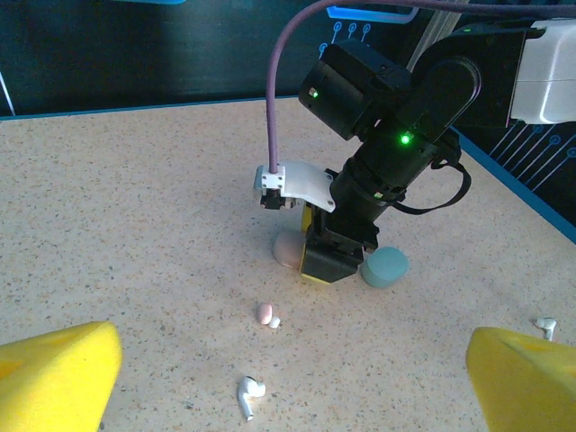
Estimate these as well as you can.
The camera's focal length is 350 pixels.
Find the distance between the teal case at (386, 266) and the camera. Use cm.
41.0 centimeters.
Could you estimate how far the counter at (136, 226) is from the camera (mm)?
390 millimeters.
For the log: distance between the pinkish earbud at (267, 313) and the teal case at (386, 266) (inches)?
6.1 inches.
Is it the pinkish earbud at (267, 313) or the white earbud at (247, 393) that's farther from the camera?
The pinkish earbud.
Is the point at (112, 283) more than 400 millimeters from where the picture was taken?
Nope.
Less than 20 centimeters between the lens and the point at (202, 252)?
Nope.
